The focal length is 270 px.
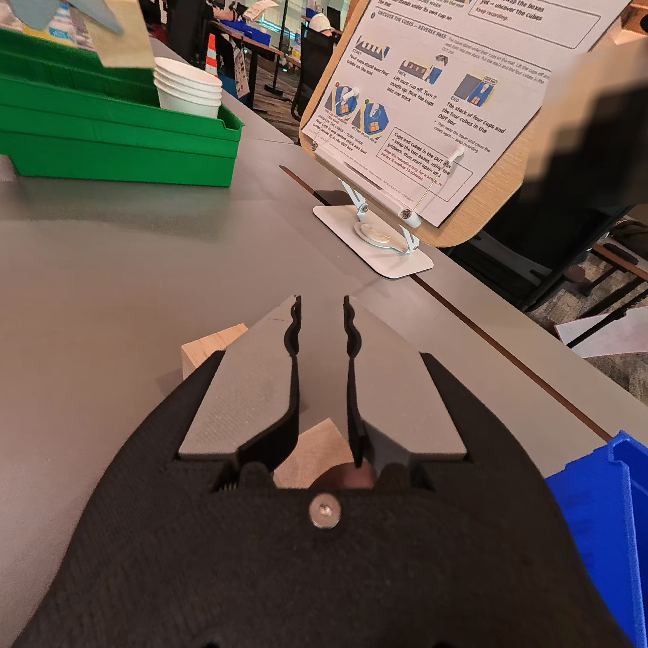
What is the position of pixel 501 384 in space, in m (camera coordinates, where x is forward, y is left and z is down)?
(0.356, -0.233, 0.079)

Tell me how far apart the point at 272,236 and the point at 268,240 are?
0.045ft

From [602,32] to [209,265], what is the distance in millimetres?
455

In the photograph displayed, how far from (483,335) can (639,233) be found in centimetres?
238.6

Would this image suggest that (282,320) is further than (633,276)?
No

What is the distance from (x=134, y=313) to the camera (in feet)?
0.84

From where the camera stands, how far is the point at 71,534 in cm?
15.0

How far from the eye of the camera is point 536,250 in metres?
1.20

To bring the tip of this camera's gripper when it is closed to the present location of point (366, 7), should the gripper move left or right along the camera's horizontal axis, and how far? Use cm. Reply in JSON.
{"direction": "right", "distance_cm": 5.8}

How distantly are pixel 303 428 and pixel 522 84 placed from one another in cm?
41.5

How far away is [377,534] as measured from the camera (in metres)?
0.05

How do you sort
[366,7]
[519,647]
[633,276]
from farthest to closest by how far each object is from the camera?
[633,276], [366,7], [519,647]

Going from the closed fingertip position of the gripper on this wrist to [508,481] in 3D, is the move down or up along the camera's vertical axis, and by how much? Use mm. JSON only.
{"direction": "down", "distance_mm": 48}

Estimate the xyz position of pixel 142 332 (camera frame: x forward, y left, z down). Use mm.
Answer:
(245, 164, 8)

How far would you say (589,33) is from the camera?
25.9cm

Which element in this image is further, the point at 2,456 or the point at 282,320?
the point at 2,456

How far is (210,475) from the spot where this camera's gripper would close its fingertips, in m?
0.11

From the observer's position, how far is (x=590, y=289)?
3.09 m

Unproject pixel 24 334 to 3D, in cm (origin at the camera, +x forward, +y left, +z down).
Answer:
(21.3, 23.4, 0.9)

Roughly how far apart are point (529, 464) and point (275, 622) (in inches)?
2.32

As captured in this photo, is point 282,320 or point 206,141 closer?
point 282,320

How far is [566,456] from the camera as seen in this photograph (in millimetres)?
307

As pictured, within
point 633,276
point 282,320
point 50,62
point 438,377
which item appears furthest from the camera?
point 633,276

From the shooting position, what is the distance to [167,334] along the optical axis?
0.25 metres

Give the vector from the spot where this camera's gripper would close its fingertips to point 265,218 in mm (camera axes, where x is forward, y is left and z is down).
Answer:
(299, 97, -160)

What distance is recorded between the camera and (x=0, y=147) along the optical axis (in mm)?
306

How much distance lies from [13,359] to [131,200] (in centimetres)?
26.2
